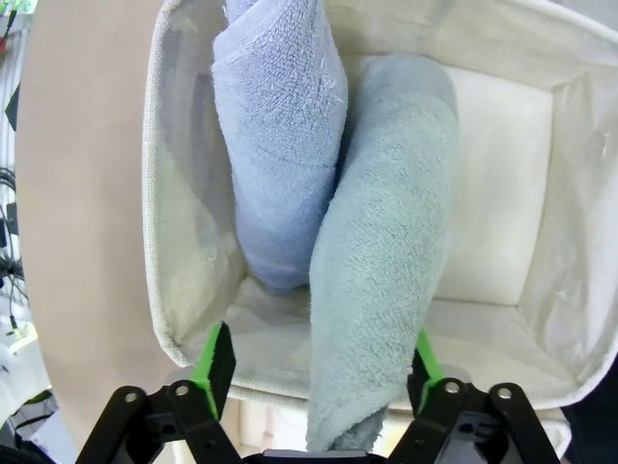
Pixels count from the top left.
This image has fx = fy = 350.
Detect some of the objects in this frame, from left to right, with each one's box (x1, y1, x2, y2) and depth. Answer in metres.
white fabric basket: [143, 0, 618, 410], 0.270 m
blue rolled towel: [211, 0, 348, 293], 0.137 m
blue rolled towel: [307, 56, 458, 451], 0.130 m

